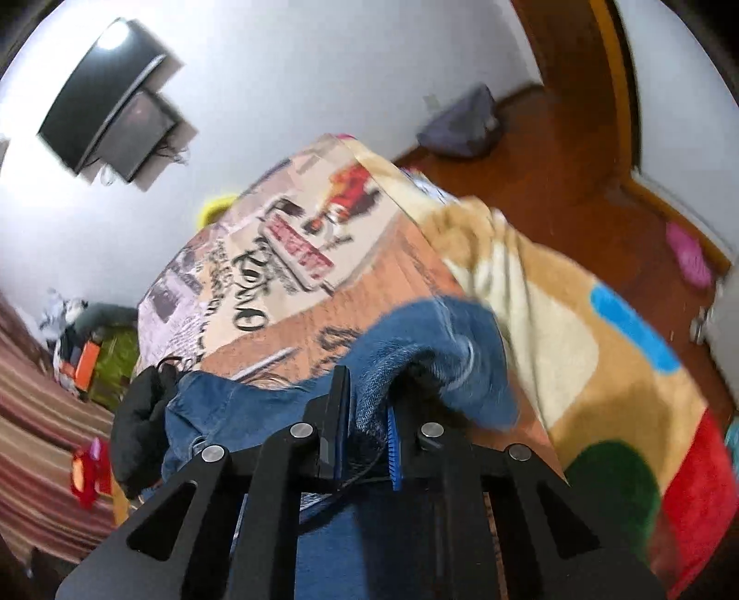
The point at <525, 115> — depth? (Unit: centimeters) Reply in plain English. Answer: The z-distance from the camera to the point at <525, 115> is 115.6 centimetres.
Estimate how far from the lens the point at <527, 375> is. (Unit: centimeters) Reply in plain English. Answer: Along the camera's viewing axis, the point at <527, 375> is 16.1 centimetres out.
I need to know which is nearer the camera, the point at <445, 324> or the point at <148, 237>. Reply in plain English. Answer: The nearer to the camera, of the point at <445, 324> and the point at <148, 237>, is the point at <445, 324>.
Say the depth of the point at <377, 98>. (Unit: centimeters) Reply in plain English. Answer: The camera sees the point at <377, 98> at a depth of 114.6 centimetres.
